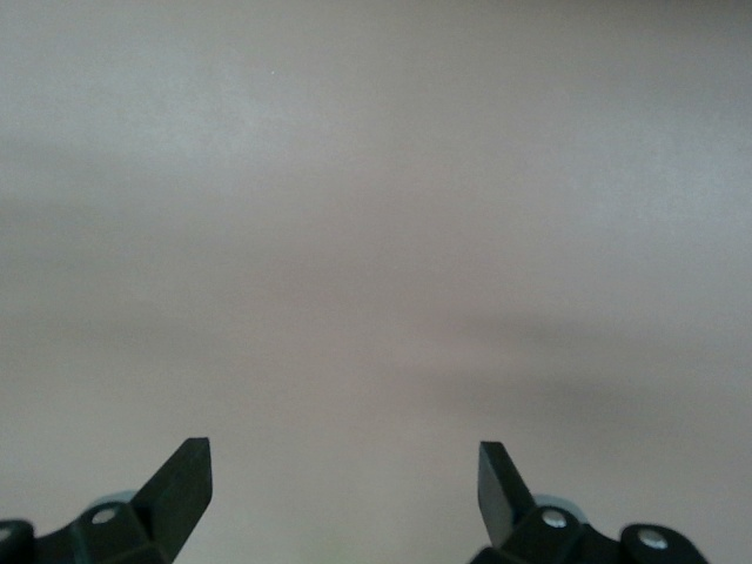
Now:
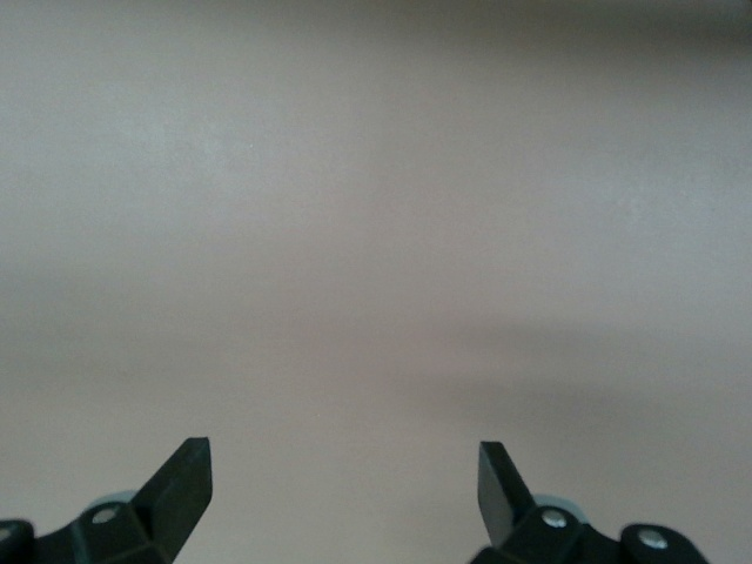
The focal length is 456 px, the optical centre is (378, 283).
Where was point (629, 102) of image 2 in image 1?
[660, 34]
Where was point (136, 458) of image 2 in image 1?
[153, 388]
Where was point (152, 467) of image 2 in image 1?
[168, 396]
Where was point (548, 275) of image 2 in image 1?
[567, 213]
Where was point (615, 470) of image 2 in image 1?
[624, 410]
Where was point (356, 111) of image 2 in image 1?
[379, 37]
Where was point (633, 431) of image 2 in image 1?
[644, 372]
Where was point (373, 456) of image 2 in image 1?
[386, 391]
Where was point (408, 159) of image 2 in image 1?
[431, 89]
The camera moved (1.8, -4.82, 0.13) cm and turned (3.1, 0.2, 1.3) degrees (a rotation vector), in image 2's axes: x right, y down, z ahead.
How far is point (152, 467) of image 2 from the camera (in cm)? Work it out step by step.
Same point in image 1: (168, 396)
Lens distortion: small
Without the rotation = (168, 396) rotated by (-3.1, -0.2, -1.3) degrees = (166, 428)
Shift in y = 428 − 467 = -39 px
Pixels from centre = 428 − 283 = 145 px
Depth = (focal length × move down − pixels from centre × move ahead) / shift = (456 × (-4.82) − 145 × 0.13) / (-39) = (-2197.92 − 18.85) / (-39) = -2216.77 / (-39) = 56.8 cm
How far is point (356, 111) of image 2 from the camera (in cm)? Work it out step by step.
Same point in image 1: (379, 37)
Lens distortion: small
Without the rotation = (379, 37) rotated by (-3.1, -0.2, -1.3) degrees = (372, 68)
Shift in y = 68 − 111 = -43 px
Pixels from centre = 68 − 283 = -215 px
Depth = (focal length × move down − pixels from centre × move ahead) / shift = (456 × (-4.82) − (-215) × 0.13) / (-43) = (-2197.92 − (-27.95)) / (-43) = -2169.97 / (-43) = 50.5 cm
